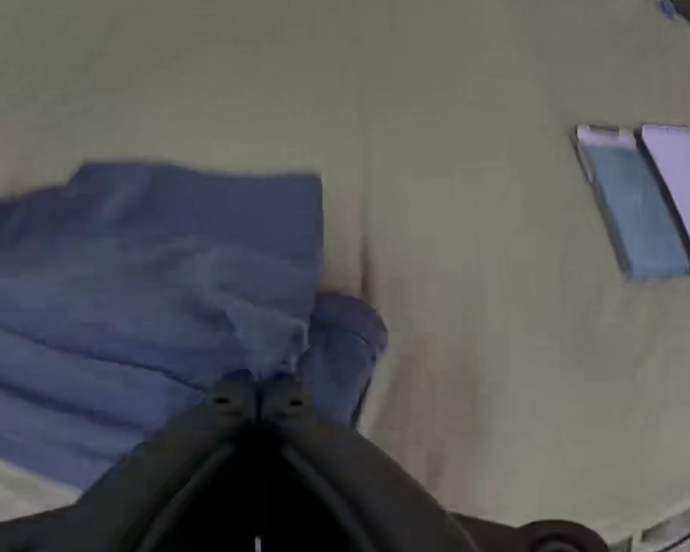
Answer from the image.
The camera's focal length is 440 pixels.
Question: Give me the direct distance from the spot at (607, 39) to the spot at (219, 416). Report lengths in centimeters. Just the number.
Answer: 53.5

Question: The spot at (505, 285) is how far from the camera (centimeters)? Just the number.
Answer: 25.2

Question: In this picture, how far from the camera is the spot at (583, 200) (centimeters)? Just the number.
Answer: 28.9

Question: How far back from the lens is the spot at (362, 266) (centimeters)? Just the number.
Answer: 24.8

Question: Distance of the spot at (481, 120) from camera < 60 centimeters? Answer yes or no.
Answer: Yes.

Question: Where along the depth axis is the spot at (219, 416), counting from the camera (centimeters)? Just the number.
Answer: 8.9

